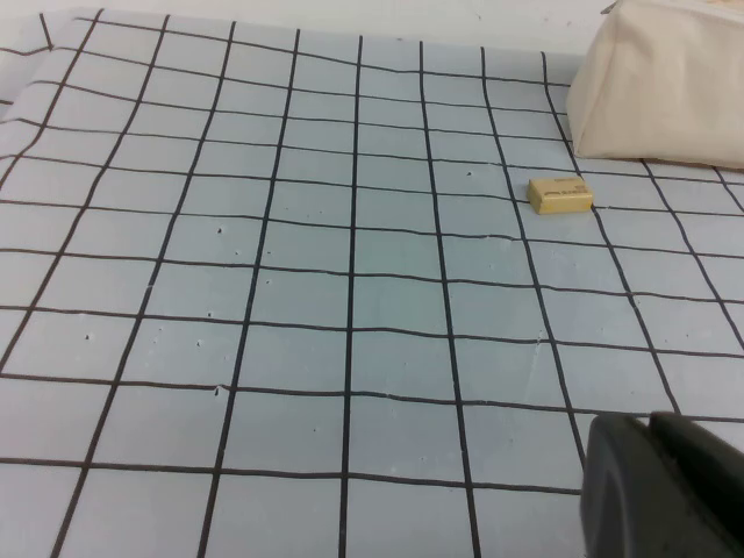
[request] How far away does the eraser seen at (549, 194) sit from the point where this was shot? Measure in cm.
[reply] 41.0 cm
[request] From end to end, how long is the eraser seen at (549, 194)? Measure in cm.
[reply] 3.6 cm
